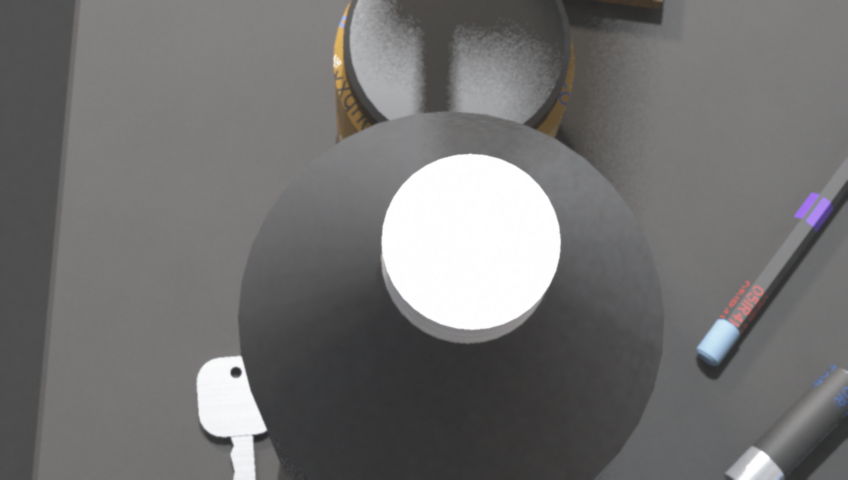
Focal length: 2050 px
**depth of the bottle seen at x=450, y=308
(in millimeters) Return JSON.**
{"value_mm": 343}

**the key seen at x=230, y=411 further from lens than the point at x=487, y=433
Return JSON.**
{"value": true}

**So which is further, the point at x=154, y=445 or the point at x=360, y=218? Return JSON.**
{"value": "point at x=154, y=445"}

